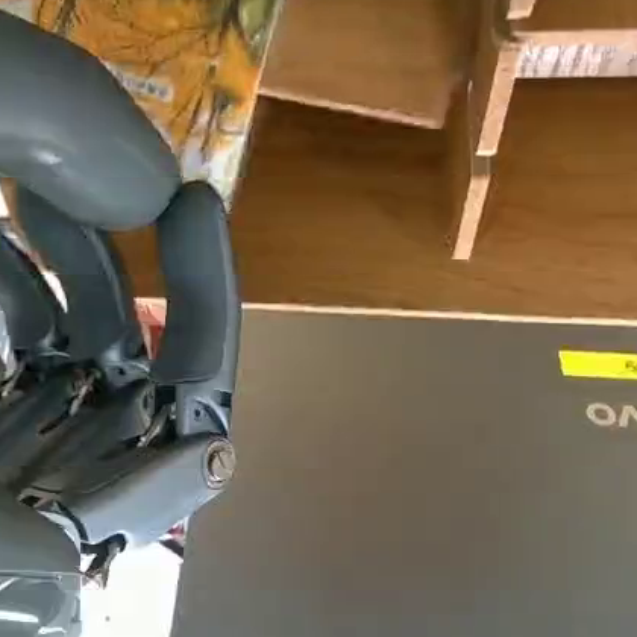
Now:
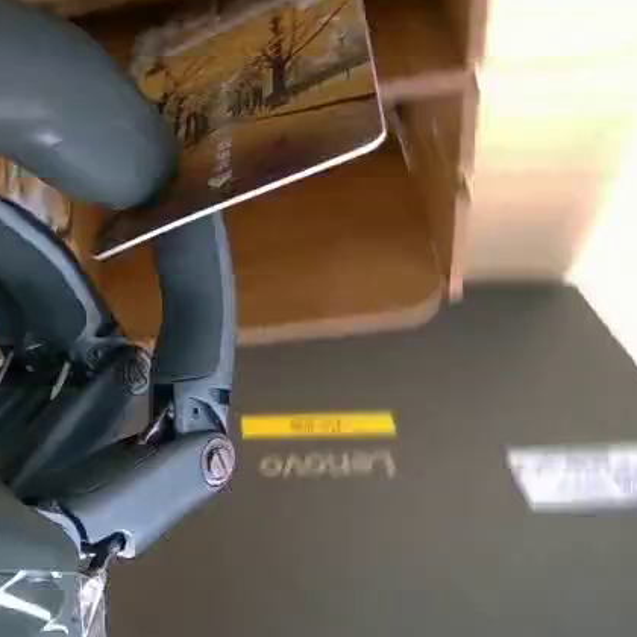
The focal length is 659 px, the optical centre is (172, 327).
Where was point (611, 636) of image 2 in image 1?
out of view
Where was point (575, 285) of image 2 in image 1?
out of view
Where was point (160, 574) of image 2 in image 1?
[468, 525]
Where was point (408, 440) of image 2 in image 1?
out of view
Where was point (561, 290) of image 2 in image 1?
out of view
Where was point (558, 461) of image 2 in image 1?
out of view
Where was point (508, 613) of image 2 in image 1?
out of view
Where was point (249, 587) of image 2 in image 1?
[579, 557]
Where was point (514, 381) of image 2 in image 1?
out of view
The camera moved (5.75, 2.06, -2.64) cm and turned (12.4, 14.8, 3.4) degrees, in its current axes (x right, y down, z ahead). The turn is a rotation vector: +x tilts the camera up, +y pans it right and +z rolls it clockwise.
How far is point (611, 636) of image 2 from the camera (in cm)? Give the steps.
Same point in image 1: out of view, so can't triangulate
Estimated depth ~ 24.3 cm
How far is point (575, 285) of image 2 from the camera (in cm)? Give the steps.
Same point in image 1: out of view, so can't triangulate
Estimated depth ~ 41.8 cm
